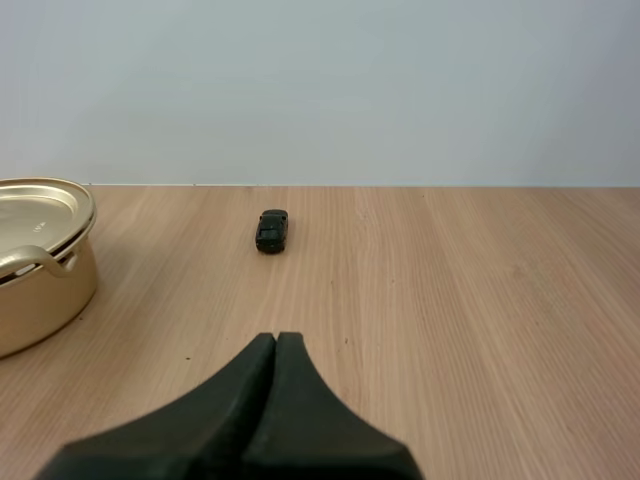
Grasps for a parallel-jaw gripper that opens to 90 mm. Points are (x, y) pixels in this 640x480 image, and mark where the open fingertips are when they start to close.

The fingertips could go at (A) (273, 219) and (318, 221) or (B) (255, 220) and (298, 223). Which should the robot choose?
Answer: B

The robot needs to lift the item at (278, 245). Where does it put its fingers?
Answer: [[249, 234], [298, 234]]

